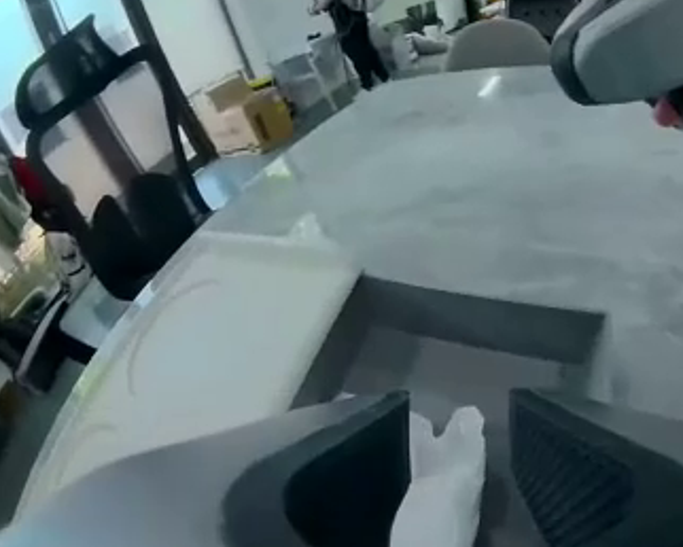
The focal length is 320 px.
How far does the box at [484, 325] lie from the point of view of this shot? 0.158 metres
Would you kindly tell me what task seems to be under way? Picking up or placing a crumpled white item
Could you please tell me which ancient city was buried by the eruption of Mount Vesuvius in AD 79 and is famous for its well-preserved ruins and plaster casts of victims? Pompeii
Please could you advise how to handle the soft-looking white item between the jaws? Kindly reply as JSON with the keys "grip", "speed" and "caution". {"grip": "gentle pinch", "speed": "slow", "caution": "avoid tearing it or snagging it on nearby edges"}
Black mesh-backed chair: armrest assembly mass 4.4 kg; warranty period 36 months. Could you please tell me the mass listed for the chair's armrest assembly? 4.4 kg
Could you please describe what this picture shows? A gripper's dark jaws are around a crumpled white item near an open grey box on a pale, glossy table, with a black mesh-backed chair and cardboard boxes in the background.
